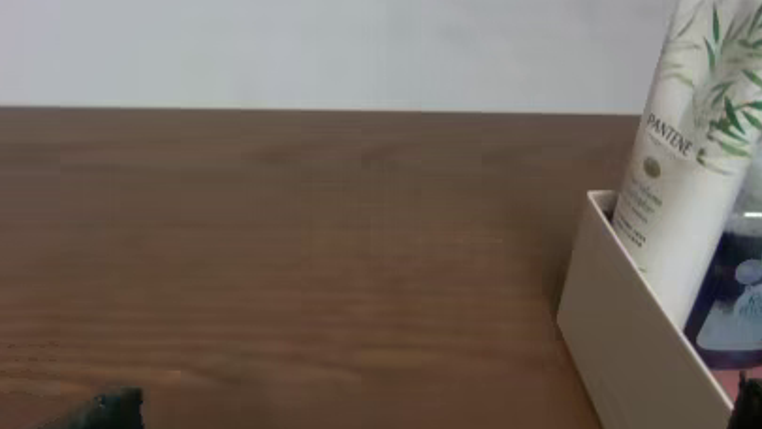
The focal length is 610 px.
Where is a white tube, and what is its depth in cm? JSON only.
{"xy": [742, 17], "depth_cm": 23.1}
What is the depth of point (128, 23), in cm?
54.6
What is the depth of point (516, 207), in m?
0.480
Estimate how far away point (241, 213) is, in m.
0.447
